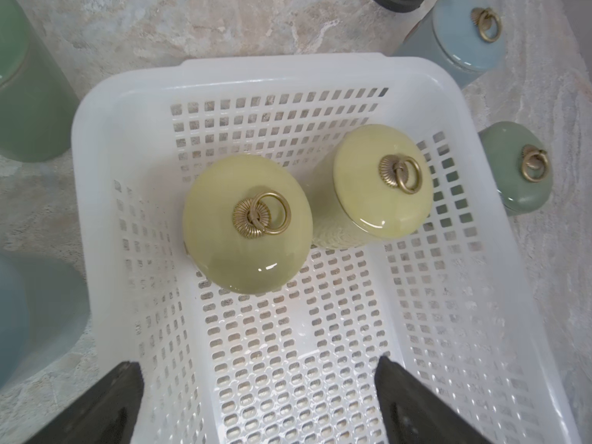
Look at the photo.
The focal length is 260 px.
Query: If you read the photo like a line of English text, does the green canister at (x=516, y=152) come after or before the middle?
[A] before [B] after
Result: B
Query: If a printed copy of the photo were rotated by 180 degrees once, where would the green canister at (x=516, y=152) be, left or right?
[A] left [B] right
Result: A
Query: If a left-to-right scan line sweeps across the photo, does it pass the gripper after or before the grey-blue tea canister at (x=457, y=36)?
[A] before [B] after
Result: A
